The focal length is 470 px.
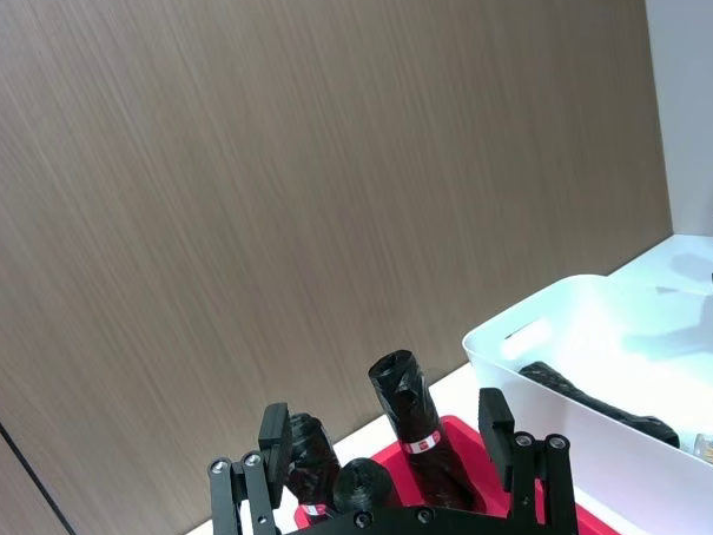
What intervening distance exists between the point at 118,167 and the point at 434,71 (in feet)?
1.283

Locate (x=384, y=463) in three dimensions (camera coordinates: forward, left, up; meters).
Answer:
(0.428, -0.026, -0.180)

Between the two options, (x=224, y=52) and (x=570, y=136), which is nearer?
(x=224, y=52)

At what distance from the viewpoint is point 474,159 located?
0.633 m

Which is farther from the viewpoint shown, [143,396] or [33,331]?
[143,396]

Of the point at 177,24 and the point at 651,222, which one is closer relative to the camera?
the point at 177,24

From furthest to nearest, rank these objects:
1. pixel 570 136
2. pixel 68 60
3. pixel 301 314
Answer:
pixel 570 136
pixel 301 314
pixel 68 60

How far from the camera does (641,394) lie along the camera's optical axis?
496 millimetres

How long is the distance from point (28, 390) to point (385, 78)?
50.7cm

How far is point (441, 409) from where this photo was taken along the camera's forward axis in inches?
23.42

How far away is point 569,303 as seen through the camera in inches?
21.97

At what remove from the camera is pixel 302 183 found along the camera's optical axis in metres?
0.537

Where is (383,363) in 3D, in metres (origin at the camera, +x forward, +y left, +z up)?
(0.412, -0.024, -0.085)

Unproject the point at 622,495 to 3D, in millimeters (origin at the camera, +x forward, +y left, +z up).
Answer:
(358, -208, -178)

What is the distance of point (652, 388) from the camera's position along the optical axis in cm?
49.9

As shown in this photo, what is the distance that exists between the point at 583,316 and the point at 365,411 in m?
0.299

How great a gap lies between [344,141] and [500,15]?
0.960ft

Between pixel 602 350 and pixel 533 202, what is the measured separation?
24.1cm

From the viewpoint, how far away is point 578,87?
0.696m

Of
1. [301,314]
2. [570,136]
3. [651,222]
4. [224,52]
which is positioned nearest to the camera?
[224,52]

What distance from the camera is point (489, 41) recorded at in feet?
2.023

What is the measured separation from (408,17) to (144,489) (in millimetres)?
624

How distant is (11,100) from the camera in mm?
417
